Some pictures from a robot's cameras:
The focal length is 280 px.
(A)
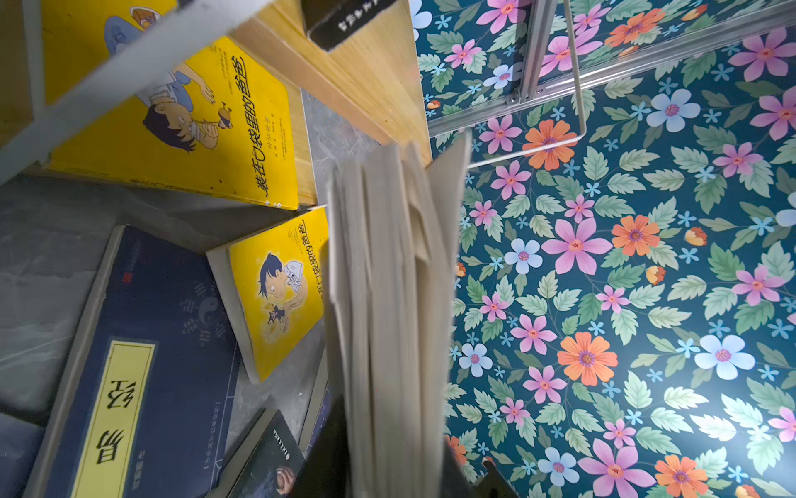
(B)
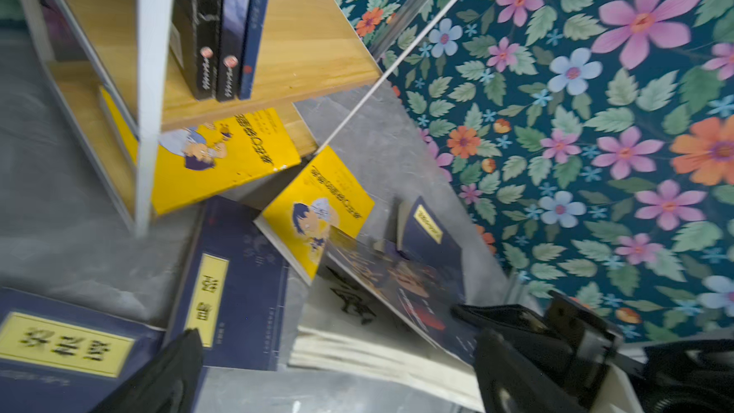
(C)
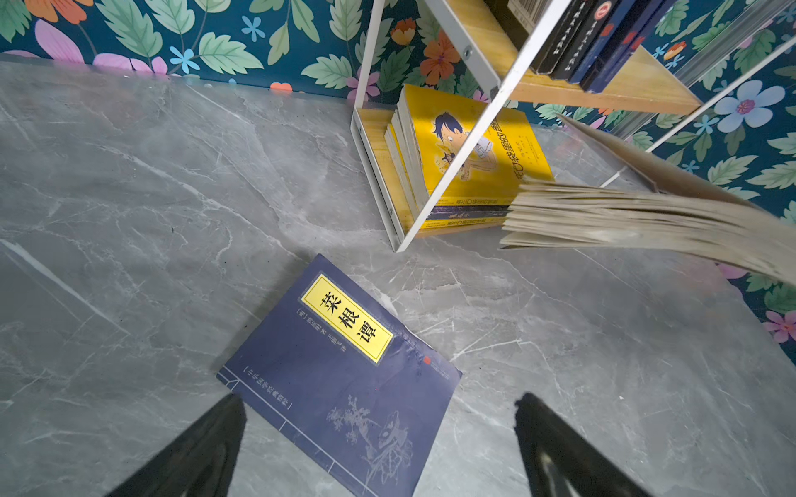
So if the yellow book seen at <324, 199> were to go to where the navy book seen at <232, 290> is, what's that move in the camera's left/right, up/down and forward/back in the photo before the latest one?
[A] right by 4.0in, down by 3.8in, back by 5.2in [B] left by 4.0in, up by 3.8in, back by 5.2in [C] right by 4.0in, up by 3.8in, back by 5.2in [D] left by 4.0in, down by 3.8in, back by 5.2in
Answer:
[D]
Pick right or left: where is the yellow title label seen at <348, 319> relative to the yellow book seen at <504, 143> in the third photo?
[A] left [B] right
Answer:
[A]
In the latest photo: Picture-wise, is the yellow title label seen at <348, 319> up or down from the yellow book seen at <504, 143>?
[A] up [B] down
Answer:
[B]
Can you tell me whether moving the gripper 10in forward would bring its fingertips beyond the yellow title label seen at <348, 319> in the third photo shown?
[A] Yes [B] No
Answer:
[A]
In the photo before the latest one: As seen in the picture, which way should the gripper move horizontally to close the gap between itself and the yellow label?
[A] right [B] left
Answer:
[B]
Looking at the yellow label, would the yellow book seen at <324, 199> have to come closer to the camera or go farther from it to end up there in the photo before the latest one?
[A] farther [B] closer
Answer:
[B]
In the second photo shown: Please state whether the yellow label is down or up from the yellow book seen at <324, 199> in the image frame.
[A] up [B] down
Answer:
[B]
